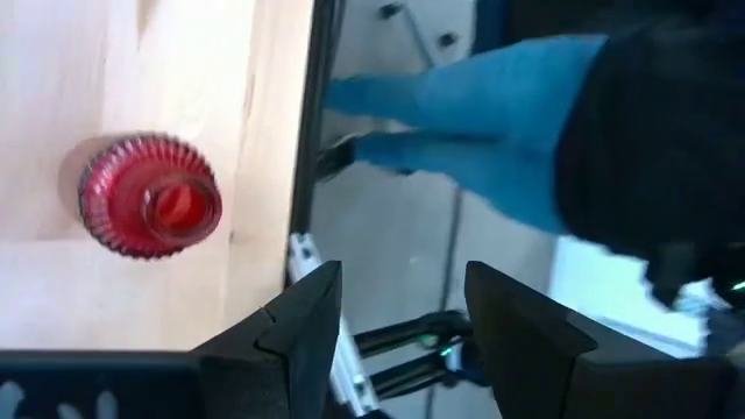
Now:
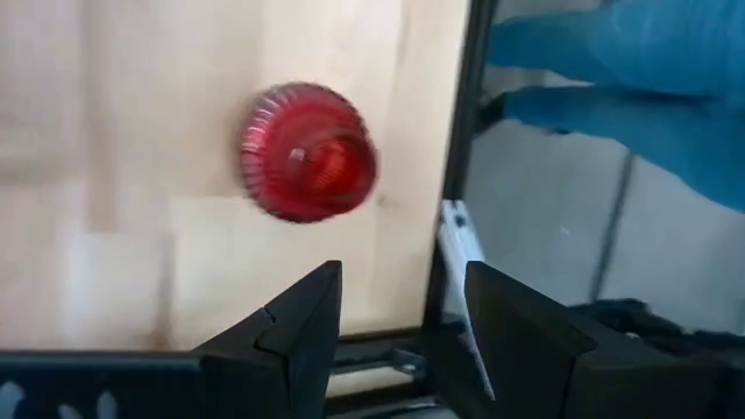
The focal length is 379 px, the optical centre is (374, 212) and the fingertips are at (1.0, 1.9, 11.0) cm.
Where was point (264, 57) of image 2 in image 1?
[107, 103]
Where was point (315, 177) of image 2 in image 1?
[163, 216]
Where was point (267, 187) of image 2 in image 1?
[112, 227]
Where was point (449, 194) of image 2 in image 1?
[296, 229]
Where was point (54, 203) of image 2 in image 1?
out of view
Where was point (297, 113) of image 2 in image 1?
[146, 162]
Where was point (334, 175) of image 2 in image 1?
[183, 213]
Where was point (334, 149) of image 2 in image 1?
[182, 191]
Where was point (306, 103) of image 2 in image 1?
[155, 153]
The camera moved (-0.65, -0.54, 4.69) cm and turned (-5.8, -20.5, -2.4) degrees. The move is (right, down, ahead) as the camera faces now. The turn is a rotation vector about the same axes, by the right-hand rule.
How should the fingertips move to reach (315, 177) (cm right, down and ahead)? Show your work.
Match in image 1: (163, 216)
Lens distortion: small
Corrected for the turn = (163, 216) rotated by (5.8, 20.5, 2.4) degrees = (317, 174)
Shift in y = 174 − 177 = -3 px, too small to triangulate
Depth by eye ≈ 13.0 cm
Right of the camera = (x − centre x) × depth ÷ focal length = (315 − 374) × 13.0 ÷ 379 = -2.0 cm
Down from the camera = (y − centre y) × depth ÷ focal length = (177 − 212) × 13.0 ÷ 379 = -1.2 cm
From the fingertips = (right, down, depth) − fingertips = (-2.0, -1.2, 13.0) − (1.0, 1.9, 11.0) = (-3.0, -3.1, 2.0) cm
Would closing now pinch that exact spot? no
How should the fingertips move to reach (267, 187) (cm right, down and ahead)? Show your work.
Match in image 1: (112, 227)
Lens distortion: small, but there's too little parallax to triangulate reliably
Depth by eye ≈ 14.7 cm
Right of the camera = (x − centre x) × depth ÷ focal length = (267 − 374) × 14.7 ÷ 379 = -4.2 cm
Down from the camera = (y − centre y) × depth ÷ focal length = (187 − 212) × 14.7 ÷ 379 = -1.0 cm
From the fingertips = (right, down, depth) − fingertips = (-4.2, -1.0, 14.7) − (1.0, 1.9, 11.0) = (-5.2, -2.9, 3.7) cm
Would closing now pinch that exact spot? no
